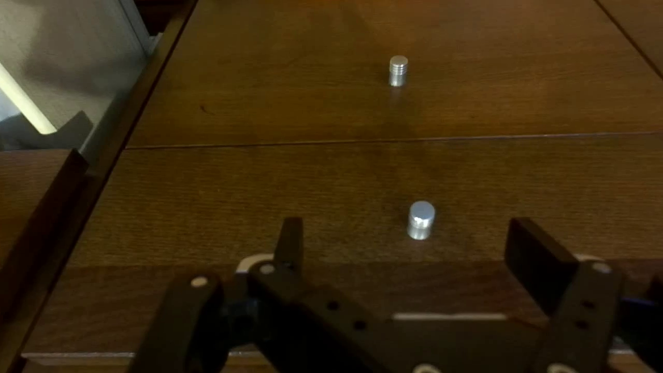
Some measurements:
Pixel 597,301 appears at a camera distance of 9.3 cm.
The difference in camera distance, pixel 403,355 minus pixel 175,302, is -2.6 cm.
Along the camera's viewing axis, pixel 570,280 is 11.6 cm out.
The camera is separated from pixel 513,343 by 8.8 cm.
